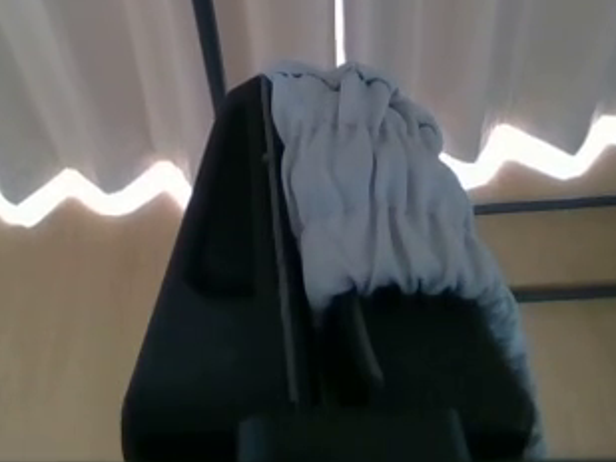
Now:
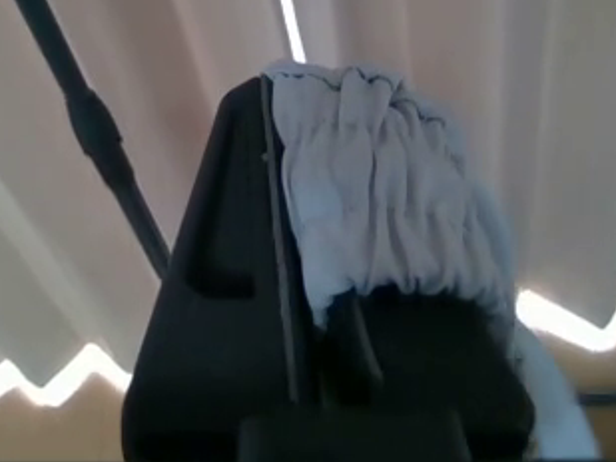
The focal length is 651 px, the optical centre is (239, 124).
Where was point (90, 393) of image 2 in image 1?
[65, 216]
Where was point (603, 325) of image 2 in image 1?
[572, 153]
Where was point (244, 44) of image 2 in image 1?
out of view
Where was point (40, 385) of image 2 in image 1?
[15, 203]
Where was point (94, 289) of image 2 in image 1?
[88, 77]
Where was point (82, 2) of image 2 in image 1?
out of view
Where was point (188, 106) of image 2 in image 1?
out of view
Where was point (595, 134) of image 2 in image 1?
out of view
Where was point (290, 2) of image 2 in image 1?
out of view
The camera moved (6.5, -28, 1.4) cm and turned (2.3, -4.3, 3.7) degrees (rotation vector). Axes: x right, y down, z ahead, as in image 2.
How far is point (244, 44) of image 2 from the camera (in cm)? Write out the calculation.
Same point in image 1: out of view, so can't triangulate
Depth by eye ≈ 68.3 cm
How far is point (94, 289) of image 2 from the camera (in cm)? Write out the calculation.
Same point in image 1: (88, 77)
Lens distortion: small
Without the rotation = (88, 77) rotated by (-2.3, 4.3, -3.7) degrees = (137, 112)
Shift in y = 112 − 289 = -177 px
Pixels from centre = 112 − 124 = -12 px
Depth = (focal length × move down − pixels from centre × move ahead) / shift = (651 × (-28) − (-12) × 1.4) / (-177) = (-18228 − (-16.8)) / (-177) = -18211.2 / (-177) = 102.9 cm
